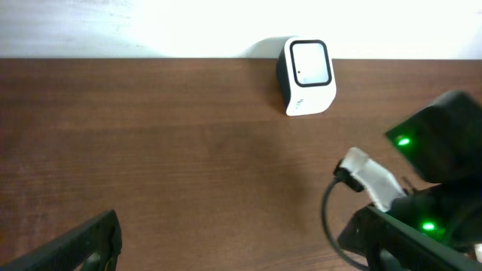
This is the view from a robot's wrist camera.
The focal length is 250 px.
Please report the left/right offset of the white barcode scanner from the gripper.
113 mm to the right
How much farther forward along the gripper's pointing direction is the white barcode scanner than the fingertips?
about 375 mm
